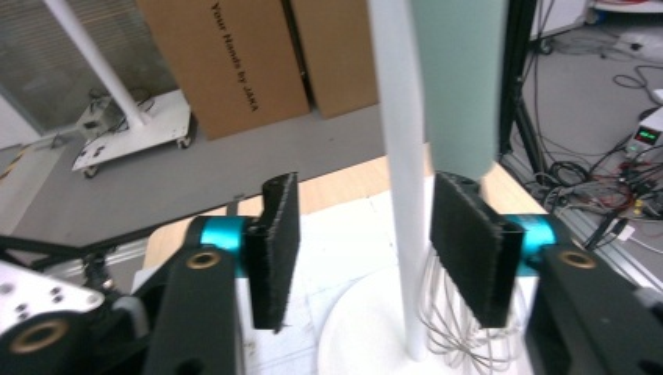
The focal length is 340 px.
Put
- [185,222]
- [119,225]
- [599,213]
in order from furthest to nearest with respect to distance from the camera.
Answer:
[119,225] > [599,213] > [185,222]

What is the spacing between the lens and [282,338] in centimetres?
39.0

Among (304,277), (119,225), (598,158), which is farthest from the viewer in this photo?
(119,225)

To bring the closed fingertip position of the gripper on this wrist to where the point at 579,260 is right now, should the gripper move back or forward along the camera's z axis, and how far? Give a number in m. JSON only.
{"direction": "back", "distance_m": 0.044}

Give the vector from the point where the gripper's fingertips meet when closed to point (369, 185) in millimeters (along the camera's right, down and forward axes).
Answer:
(56, -14, 451)

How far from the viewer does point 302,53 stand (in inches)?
72.61

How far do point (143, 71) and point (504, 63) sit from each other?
2.278 m

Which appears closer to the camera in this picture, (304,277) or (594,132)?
(304,277)

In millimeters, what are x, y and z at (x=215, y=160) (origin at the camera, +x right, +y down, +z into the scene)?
(-620, -152, 1824)

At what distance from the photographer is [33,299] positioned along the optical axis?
24.3 centimetres

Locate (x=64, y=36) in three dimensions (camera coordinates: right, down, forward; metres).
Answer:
(-1.675, -0.958, 2.125)

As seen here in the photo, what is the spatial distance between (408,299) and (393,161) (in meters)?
0.134

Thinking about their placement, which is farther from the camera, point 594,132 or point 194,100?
point 194,100

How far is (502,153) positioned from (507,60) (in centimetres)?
42.0

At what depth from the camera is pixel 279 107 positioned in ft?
6.313

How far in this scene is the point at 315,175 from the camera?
1571 millimetres

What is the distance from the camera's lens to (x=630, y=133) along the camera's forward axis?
138.2 cm

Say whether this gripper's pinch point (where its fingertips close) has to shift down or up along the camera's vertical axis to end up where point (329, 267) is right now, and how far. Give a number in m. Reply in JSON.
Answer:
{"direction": "down", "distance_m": 0.096}

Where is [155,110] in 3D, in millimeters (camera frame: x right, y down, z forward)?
(-1145, -513, 2212)

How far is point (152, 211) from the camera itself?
63.81 inches

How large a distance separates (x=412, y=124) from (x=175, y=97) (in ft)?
8.087

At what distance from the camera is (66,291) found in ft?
0.844

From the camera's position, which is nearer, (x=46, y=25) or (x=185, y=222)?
(x=185, y=222)

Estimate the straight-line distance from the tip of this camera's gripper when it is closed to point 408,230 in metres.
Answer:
0.097

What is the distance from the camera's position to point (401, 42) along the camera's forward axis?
0.424 ft

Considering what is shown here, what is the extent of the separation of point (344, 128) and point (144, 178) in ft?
3.657

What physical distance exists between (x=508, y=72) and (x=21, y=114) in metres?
3.003
